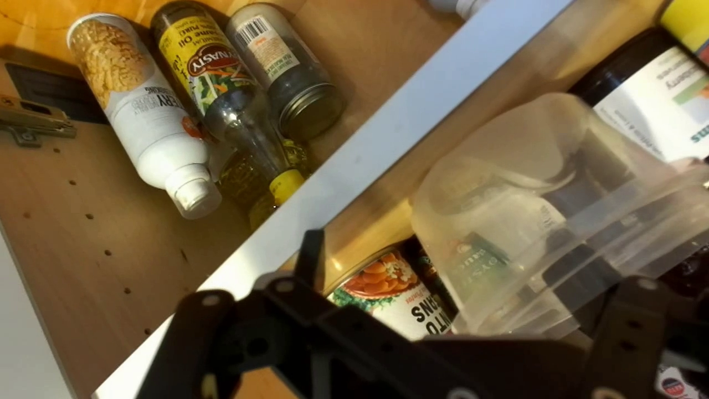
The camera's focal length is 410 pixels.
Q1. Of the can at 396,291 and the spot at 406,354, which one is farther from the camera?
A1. The can at 396,291

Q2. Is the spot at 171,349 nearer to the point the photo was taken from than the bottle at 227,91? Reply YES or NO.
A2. YES

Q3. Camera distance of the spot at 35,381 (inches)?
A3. About 7.8 in

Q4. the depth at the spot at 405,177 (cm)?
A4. About 16.5 cm

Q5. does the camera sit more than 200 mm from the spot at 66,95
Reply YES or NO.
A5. YES

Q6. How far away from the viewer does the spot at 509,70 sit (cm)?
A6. About 13.7 cm

